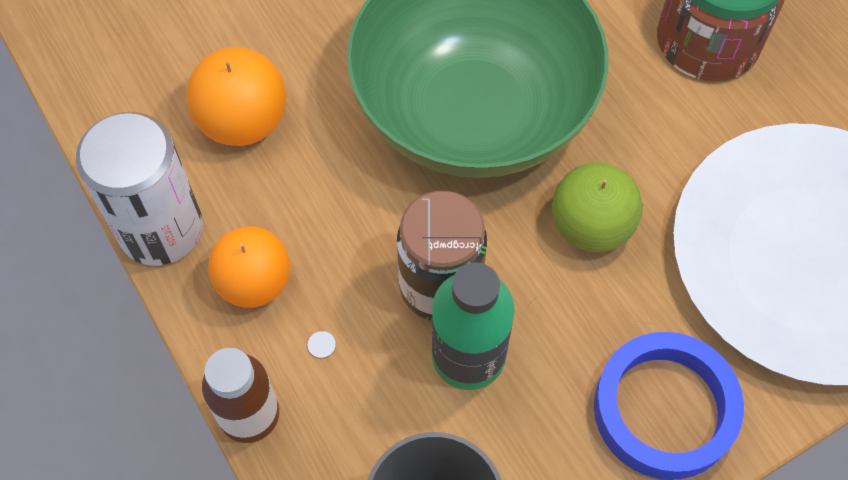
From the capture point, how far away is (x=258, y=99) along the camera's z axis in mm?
850

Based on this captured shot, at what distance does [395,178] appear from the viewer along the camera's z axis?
2.920 feet

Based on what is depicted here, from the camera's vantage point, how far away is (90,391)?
178.5cm

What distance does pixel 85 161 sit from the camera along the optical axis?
2.483 feet

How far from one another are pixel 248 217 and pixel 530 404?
262 mm

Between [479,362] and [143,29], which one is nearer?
[479,362]

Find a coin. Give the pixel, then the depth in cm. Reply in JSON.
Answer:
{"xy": [321, 344], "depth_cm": 82.7}

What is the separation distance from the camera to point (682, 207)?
85.2 cm

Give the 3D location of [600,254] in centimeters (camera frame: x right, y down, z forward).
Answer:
(13.5, 1.1, 86.1)

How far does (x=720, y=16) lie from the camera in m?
0.854

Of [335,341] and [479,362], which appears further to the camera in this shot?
[335,341]

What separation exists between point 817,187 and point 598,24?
215 mm

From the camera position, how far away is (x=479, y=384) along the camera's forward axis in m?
0.806

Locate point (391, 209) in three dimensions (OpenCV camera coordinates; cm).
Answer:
(-2.5, -2.4, 87.8)

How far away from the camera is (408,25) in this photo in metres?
0.920

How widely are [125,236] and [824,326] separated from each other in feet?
1.695

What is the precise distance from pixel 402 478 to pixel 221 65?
1.121ft

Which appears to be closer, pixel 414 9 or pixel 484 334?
pixel 484 334
